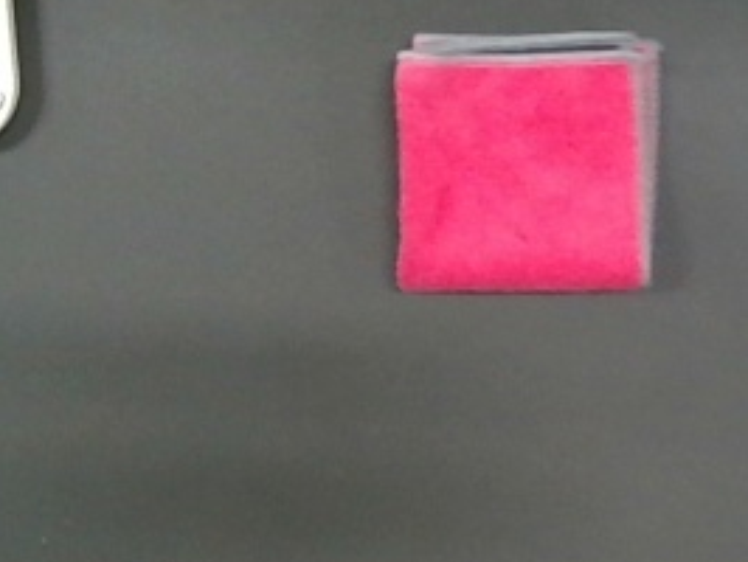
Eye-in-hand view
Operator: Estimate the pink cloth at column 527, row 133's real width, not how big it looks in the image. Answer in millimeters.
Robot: 119 millimetres.
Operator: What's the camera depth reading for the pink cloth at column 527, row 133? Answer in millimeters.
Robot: 511 millimetres.
